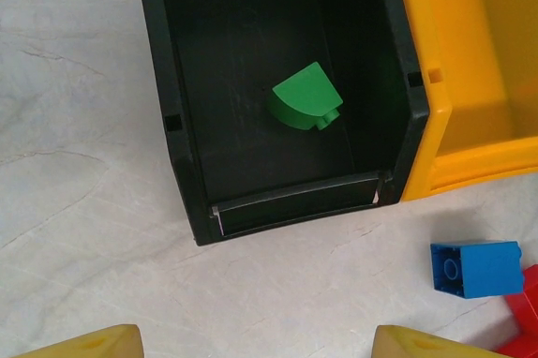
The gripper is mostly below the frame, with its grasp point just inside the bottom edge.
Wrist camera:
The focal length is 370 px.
Prompt: Left or right of the gripper: the orange container @ (x=486, y=36)?
Response: right

Prompt: Distance from the jaw tips to the orange container @ (x=486, y=36) along the approach axis, in inches?
Response: 8.6

Prompt: I'm aiming for the black container @ (x=228, y=38): left or right from here?
Response: left

Prompt: From the hand camera, give the black container @ (x=228, y=38)'s vertical offset from the gripper centerline. Use inches. Positive means down.
Response: -2.6

